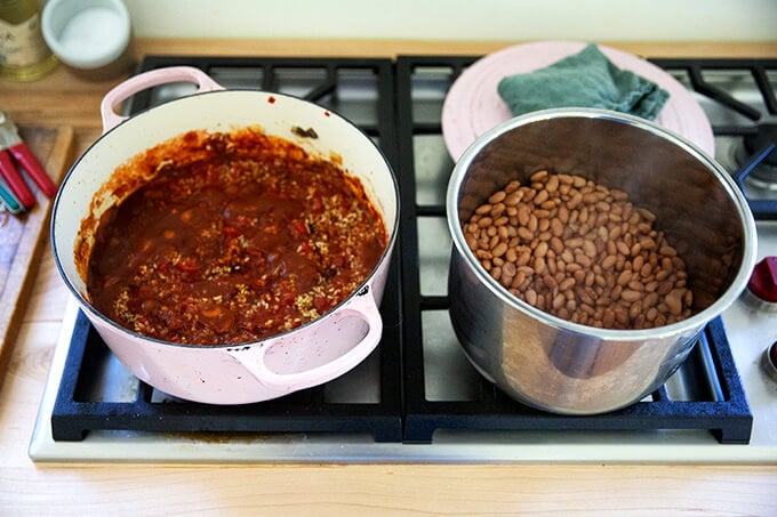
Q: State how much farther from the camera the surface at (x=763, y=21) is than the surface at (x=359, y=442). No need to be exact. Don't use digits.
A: twenty-seven centimetres
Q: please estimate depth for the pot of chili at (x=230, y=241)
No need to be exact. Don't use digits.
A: one hundred one centimetres
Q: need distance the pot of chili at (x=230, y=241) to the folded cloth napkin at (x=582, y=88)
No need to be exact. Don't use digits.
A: thirty-three centimetres
